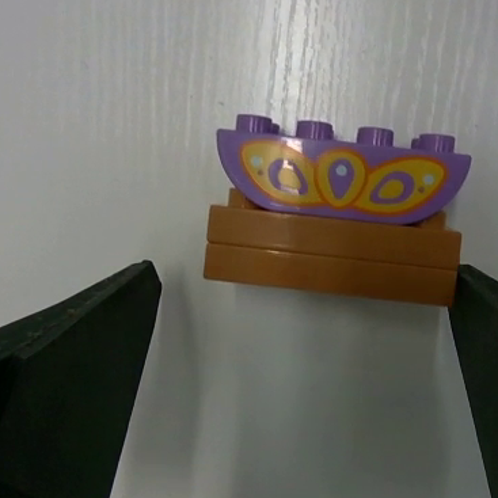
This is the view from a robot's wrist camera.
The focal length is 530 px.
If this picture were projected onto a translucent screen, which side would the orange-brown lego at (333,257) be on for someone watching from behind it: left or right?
left
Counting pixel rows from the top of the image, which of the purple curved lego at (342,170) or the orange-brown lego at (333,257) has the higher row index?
the orange-brown lego
